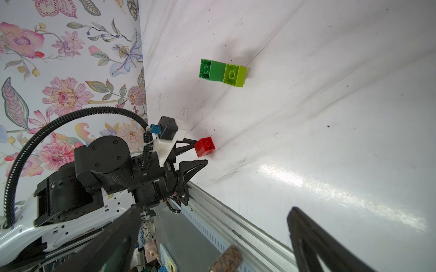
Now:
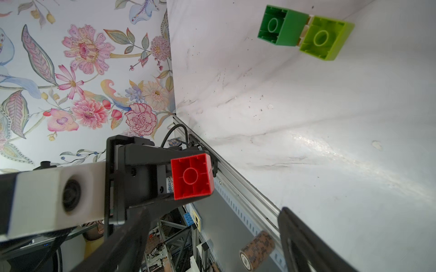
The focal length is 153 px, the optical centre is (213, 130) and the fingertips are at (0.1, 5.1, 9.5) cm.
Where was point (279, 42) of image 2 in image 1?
[210, 78]
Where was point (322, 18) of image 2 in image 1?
[230, 64]
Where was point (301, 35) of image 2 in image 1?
[225, 75]
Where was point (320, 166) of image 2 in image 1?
[255, 162]
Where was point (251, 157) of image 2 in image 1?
[213, 172]
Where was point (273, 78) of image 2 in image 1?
[218, 105]
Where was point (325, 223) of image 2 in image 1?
[269, 211]
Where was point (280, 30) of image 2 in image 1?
[209, 72]
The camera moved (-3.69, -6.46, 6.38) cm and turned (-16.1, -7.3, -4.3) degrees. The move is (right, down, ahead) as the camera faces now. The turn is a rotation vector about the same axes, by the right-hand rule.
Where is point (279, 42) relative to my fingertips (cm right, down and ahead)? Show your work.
Same point in image 1: (210, 78)
Lens distortion: small
Corrected for the turn = (210, 78) rotated by (16.1, 7.3, 4.3) degrees = (237, 23)
Shift in x = 237 − 279 = -42 px
Pixels from centre = 237 − 213 = 24 px
Depth = (focal length × move right − pixels from centre × move ahead) ÷ shift = (153 × (-3.69) − 24 × 6.38) ÷ (-42) = (-564.57 − 153.12) ÷ (-42) = -717.69 ÷ (-42) = 17.1 cm
Right of the camera ≈ 7.4 cm
Down from the camera ≈ -9.2 cm
From the fingertips = (right, down, depth) − fingertips = (7.4, -9.2, 17.1) − (0.1, 5.1, 9.5) = (7.3, -14.3, 7.6) cm
Would closing now pinch that exact spot? no
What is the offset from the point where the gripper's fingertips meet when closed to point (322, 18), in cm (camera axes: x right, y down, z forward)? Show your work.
Same point in image 1: (230, 64)
Lens distortion: small
Corrected for the turn = (230, 64) rotated by (16.1, 7.3, 4.3) degrees = (263, 4)
Shift in x = 263 − 322 = -59 px
Pixels from centre = 263 − 213 = 50 px
Depth = (focal length × move right − pixels from centre × move ahead) ÷ shift = (153 × (-3.69) − 50 × 6.38) ÷ (-59) = (-564.57 − 319) ÷ (-59) = -883.57 ÷ (-59) = 15.0 cm
Right of the camera ≈ 10.8 cm
Down from the camera ≈ -10.3 cm
From the fingertips = (right, down, depth) − fingertips = (10.8, -10.3, 15.0) − (0.1, 5.1, 9.5) = (10.7, -15.4, 5.5) cm
Would closing now pinch that exact spot? no
